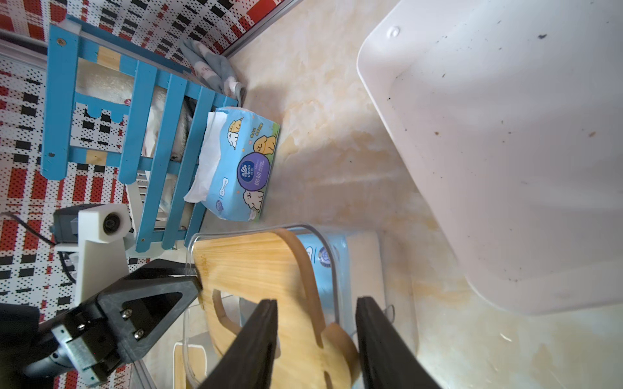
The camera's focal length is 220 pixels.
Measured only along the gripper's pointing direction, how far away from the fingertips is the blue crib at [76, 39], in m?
0.215 meters
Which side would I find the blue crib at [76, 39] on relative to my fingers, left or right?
left
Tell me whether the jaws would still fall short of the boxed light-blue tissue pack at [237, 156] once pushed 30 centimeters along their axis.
no
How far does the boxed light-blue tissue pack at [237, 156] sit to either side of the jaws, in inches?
3.9 inches to the left
